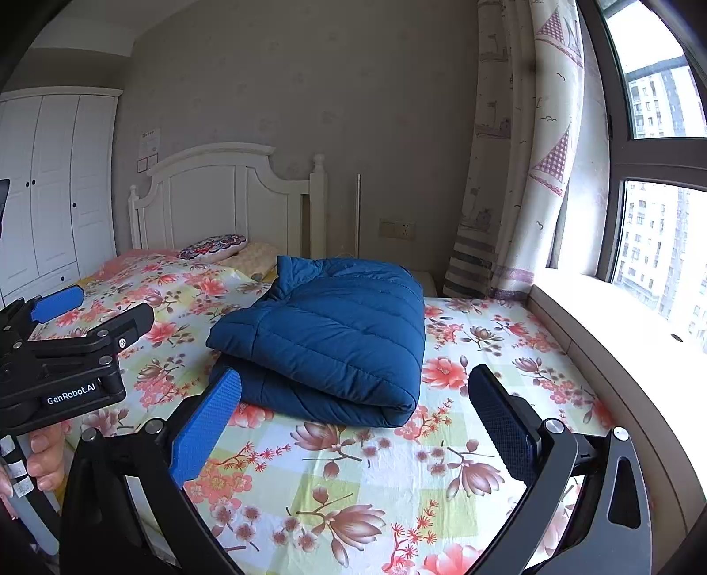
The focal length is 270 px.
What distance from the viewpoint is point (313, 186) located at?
1235 millimetres

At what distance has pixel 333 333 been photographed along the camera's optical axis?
28.6 cm

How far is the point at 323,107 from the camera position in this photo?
113.2 cm

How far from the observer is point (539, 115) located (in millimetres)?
408

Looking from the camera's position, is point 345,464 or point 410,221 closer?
point 345,464

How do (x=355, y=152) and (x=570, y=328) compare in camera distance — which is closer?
(x=570, y=328)

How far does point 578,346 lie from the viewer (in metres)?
0.38

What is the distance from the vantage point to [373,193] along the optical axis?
4.112ft

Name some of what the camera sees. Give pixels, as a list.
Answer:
- low sill (627, 327)

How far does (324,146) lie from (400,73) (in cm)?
55.5

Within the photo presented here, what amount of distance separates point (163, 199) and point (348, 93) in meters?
1.32

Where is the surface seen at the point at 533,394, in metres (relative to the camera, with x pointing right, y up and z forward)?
(0.266, -0.152, 0.322)

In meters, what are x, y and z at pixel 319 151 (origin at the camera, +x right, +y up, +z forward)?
(-0.181, 0.704, 1.218)

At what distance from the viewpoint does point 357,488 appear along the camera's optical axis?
211 mm

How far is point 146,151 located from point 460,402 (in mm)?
2274

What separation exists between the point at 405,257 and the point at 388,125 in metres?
0.67

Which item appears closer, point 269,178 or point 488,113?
point 488,113

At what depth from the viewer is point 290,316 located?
0.968ft
